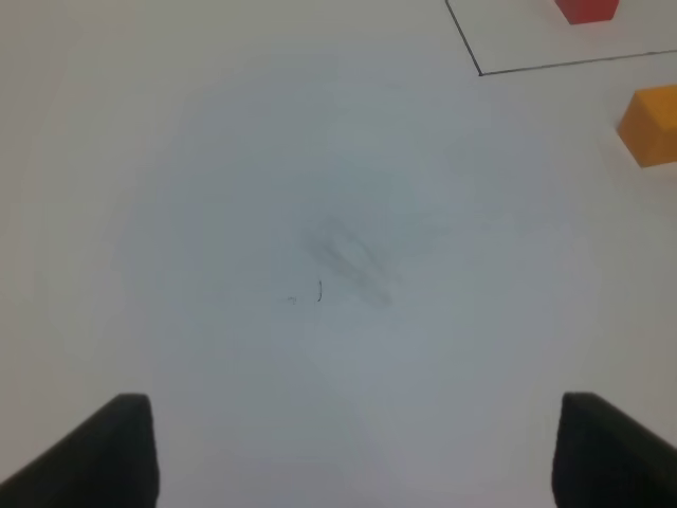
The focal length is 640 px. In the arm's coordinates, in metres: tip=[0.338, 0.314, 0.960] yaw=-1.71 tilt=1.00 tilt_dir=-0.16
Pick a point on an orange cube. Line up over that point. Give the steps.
Orange cube: pixel (651, 125)
Going straight down, the gripper lands: below the picture
Error right in the picture: about 0.218 m
Error up in the picture: about 0.280 m
Picture right, in the arm's axes = (cos(yaw), sin(yaw)) = (cos(-1.71), sin(-1.71)) = (-0.139, -0.990)
Picture up, in the arm's axes = (-sin(yaw), cos(yaw)) = (0.990, -0.139)
Move = error right * picture right + error up * picture up = 0.218 * (-0.139, -0.990) + 0.280 * (0.990, -0.139) = (0.247, -0.255) m
New position = tip + move = (0.338, 0.314) + (0.247, -0.255) = (0.585, 0.059) m
Length of the move = sqrt(0.247^2 + (-0.255)^2) = 0.355 m
Lined up before moving (within 0.02 m)? 0.355 >= 0.02, so no
